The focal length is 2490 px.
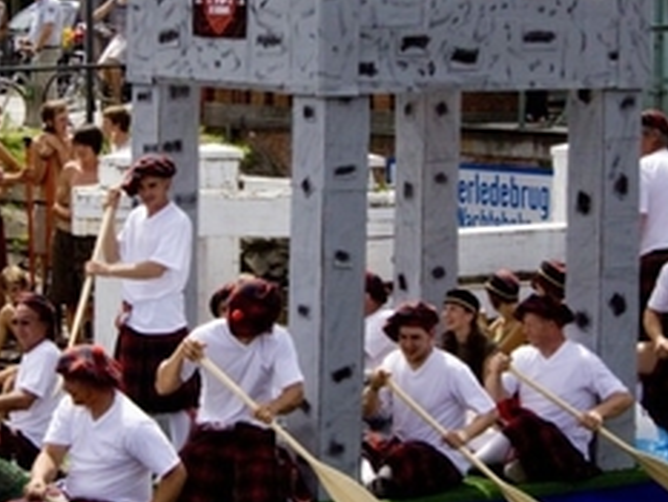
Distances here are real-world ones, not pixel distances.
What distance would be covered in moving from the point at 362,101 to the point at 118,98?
42.4 ft

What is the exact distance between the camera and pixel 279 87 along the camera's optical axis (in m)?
12.1

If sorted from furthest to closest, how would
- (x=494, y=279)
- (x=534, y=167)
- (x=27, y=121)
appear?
(x=27, y=121), (x=534, y=167), (x=494, y=279)

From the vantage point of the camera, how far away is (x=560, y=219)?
62.0ft

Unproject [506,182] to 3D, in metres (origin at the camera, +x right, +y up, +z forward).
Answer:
(1.39, 0.56, 20.23)

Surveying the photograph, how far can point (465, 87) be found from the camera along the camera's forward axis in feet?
40.8

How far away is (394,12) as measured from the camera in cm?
1212

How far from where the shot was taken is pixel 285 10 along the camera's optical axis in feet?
39.3

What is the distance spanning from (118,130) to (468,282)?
3.37m

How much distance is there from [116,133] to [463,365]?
509 cm

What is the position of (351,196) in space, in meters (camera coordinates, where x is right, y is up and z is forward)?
(0.08, 0.26, 12.15)

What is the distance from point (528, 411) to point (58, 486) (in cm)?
266

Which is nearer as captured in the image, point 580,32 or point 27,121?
point 580,32

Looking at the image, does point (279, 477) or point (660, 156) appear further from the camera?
point (660, 156)

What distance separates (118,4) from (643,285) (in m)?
10.5

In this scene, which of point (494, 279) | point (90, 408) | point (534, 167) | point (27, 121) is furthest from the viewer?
point (27, 121)

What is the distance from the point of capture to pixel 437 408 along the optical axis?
12886mm

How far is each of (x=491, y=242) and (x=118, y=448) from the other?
21.9ft

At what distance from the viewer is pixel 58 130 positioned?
1870cm

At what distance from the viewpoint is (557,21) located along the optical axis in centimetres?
1284

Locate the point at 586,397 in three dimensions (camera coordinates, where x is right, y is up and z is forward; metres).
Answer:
(1.31, -0.76, 13.08)

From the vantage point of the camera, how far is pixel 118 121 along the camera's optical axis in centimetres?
1710

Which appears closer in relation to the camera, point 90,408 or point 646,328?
point 90,408
